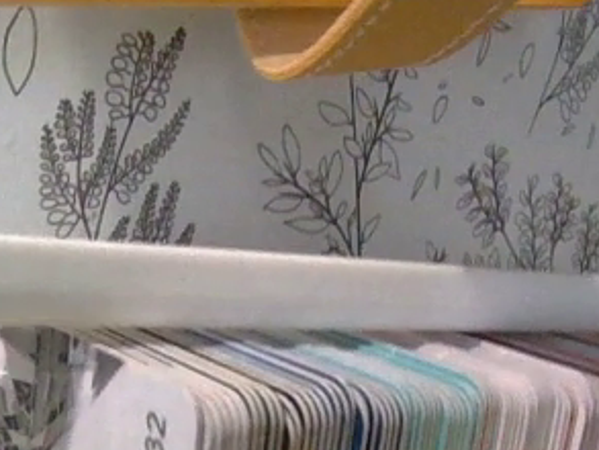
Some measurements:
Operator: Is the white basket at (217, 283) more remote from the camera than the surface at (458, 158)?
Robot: No.
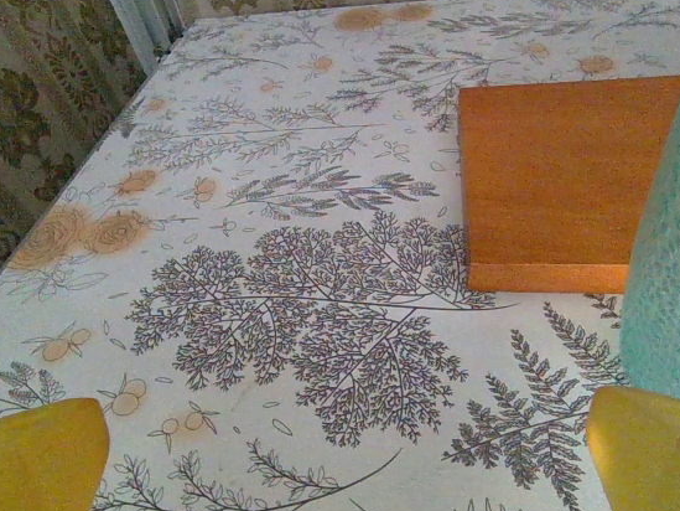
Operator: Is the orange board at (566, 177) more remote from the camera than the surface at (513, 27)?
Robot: No.
